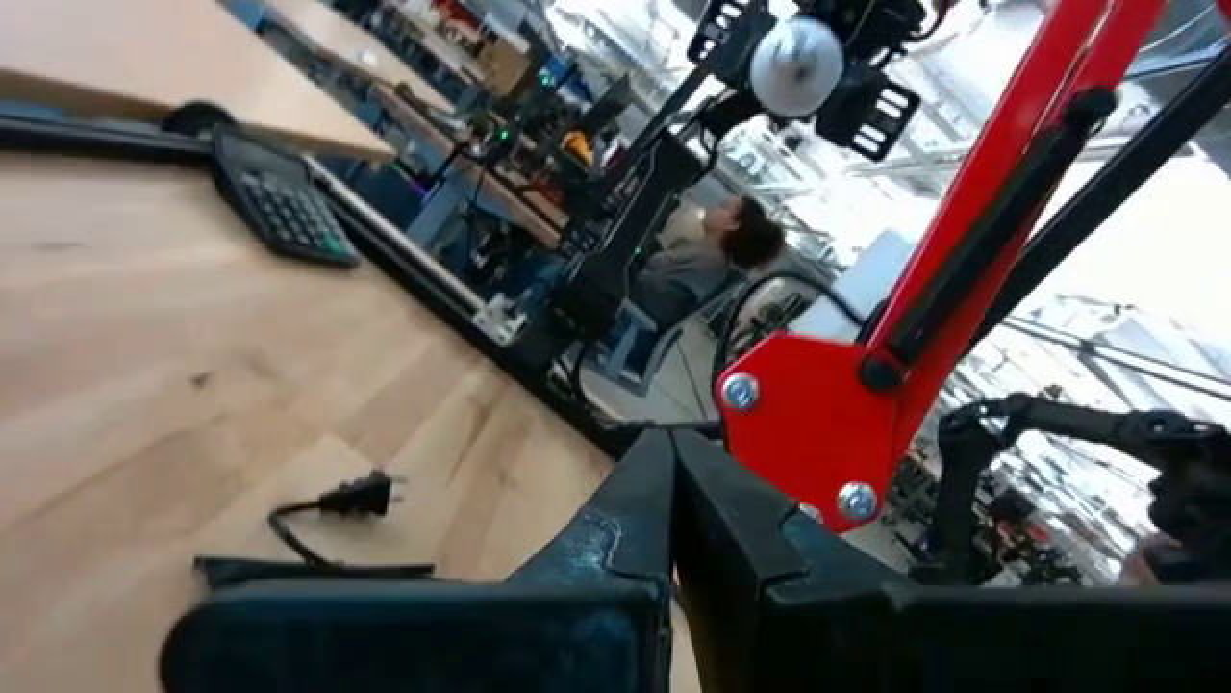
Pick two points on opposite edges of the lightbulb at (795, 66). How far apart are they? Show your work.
Physical size ≈ 6.1 cm
Endpoints: (765, 36), (826, 97)
Size in pixels = sqrt((826 - 765)^2 + (97 - 36)^2) = 86 px
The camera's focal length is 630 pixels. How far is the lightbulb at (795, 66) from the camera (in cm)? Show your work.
Depth = focal length * physical size / size in pixels = 630 * 6.1 / 86 = 44.7 cm
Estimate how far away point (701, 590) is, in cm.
8.2
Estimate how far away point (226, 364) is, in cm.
40.2
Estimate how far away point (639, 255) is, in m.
0.753
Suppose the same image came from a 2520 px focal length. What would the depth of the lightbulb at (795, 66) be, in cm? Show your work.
Depth = focal length * physical size / size in pixels = 2520 * 6.1 / 86 = 178.7 cm
